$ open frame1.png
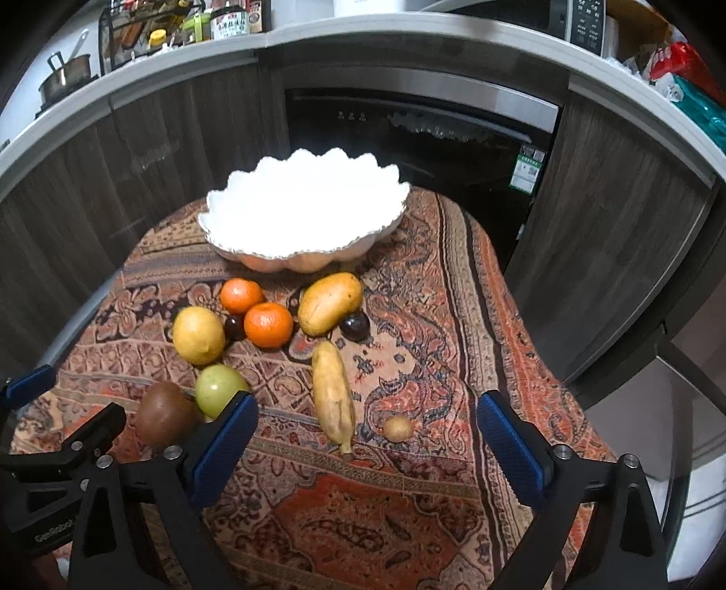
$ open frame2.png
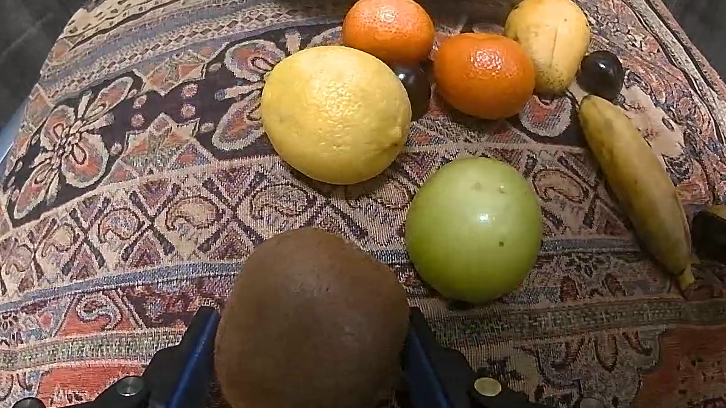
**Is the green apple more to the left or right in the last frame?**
right

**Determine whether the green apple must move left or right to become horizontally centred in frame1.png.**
right

